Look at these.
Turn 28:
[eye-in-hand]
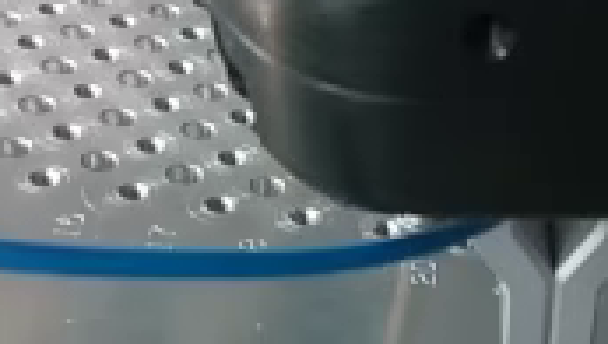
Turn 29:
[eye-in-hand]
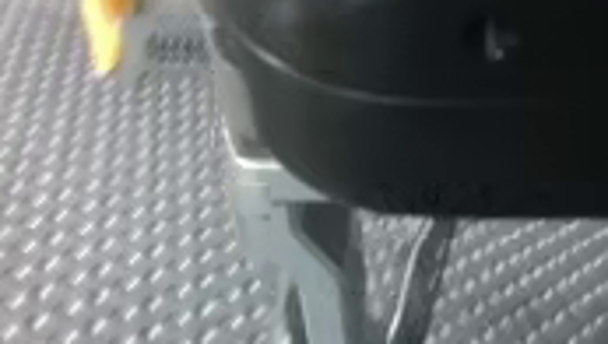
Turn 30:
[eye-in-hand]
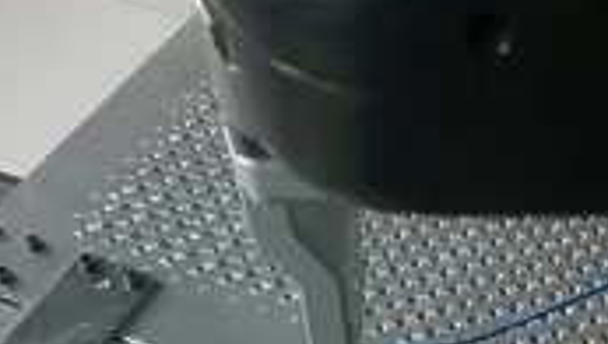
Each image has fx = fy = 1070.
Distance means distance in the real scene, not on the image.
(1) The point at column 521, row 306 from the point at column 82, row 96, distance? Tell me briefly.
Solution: approx 141.4 cm
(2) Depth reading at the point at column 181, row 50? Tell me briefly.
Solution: Looks like 85.4 cm.
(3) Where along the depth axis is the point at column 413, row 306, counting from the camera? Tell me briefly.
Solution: Roughly 64.9 cm.
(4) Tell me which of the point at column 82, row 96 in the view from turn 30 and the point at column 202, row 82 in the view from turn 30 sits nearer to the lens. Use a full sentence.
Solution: The closer one is the point at column 202, row 82 in the view from turn 30.
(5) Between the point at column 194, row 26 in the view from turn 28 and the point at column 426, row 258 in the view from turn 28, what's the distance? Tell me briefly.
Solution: Close to 11.8 cm.
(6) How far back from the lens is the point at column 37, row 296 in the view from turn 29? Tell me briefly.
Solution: About 42.6 cm.
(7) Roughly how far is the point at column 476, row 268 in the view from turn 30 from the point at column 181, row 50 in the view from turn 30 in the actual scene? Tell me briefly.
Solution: Straight line: 30.9 cm.
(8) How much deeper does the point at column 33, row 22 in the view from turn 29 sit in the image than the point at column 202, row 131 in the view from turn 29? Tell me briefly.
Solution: Looks like 9.2 cm.
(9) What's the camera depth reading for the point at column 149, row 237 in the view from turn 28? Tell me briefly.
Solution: Around 24.9 cm.
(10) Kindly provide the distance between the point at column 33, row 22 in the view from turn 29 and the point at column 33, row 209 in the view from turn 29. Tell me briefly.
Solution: That's roughly 22.6 cm.
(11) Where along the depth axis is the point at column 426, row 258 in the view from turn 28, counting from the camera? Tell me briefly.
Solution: It's 25.1 cm away.
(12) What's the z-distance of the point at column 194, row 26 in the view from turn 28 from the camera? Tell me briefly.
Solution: 33.2 cm from the camera.
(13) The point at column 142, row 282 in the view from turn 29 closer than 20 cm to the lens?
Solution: Nope
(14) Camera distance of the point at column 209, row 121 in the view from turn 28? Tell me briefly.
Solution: Somewhere near 29.1 cm.
